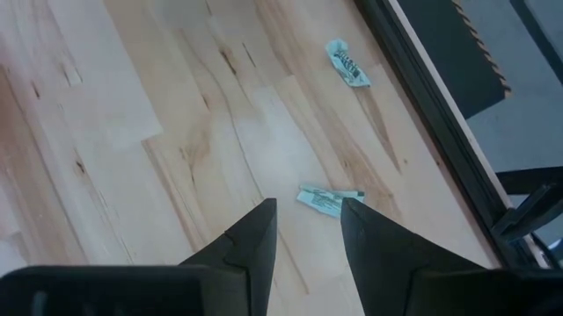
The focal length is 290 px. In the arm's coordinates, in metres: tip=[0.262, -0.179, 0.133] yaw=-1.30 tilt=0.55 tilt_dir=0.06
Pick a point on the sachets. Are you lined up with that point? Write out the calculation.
Sachets: at (329, 201)
Going straight down, the gripper lands at: (272, 209)
Offset right in the picture ≈ 0.048 m
Offset up in the picture ≈ 0.008 m
Picture right, in the arm's axes = (cos(yaw), sin(yaw)) = (cos(-1.30), sin(-1.30)) = (0.267, -0.964)
Picture up, in the arm's axes = (-sin(yaw), cos(yaw)) = (0.964, 0.267)
Move = offset right × picture right + offset up × picture up = 0.048 × (0.267, -0.964) + 0.008 × (0.964, 0.267) = (0.021, -0.044) m
Goal = tip + move = (0.262, -0.179) + (0.021, -0.044) = (0.283, -0.223) m
Distance to move = √(0.021² + (-0.044)²) = 0.049 m
Lined up (within 0.02 m)? 0.049 ≥ 0.02, so no
